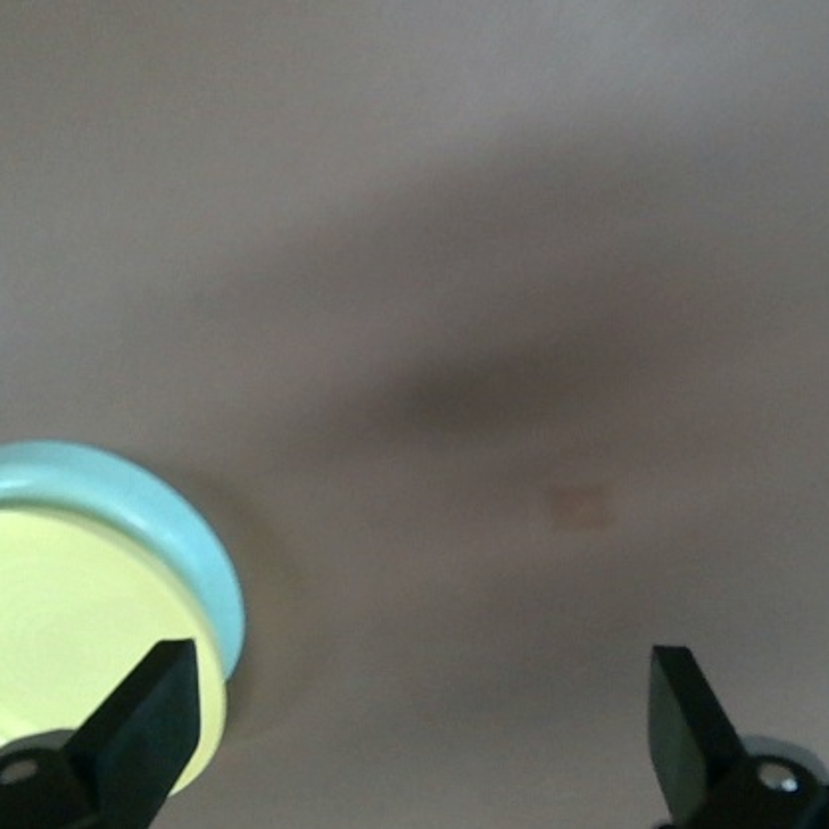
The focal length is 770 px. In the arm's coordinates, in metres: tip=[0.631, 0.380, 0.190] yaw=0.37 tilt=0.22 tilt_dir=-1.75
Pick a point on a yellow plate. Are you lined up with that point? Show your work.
Yellow plate: at (6, 615)
Spot straight below the gripper: (502, 384)
Error right in the picture ≈ -0.252 m
Error up in the picture ≈ -0.124 m
Picture right, in the arm's axes = (cos(yaw), sin(yaw)) = (cos(0.37), sin(0.37)) = (0.932, 0.362)
Picture up, in the arm's axes = (-sin(yaw), cos(yaw)) = (-0.362, 0.932)
Move = error right * picture right + error up * picture up = -0.252 * (0.932, 0.362) + (-0.124) * (-0.362, 0.932) = (-0.190, -0.207) m
New position = tip + move = (0.631, 0.380) + (-0.190, -0.207) = (0.441, 0.173) m
Distance to move = sqrt((-0.190)^2 + (-0.207)^2) = 0.281 m
Lined up (within 0.02 m)? 0.281 >= 0.02, so no
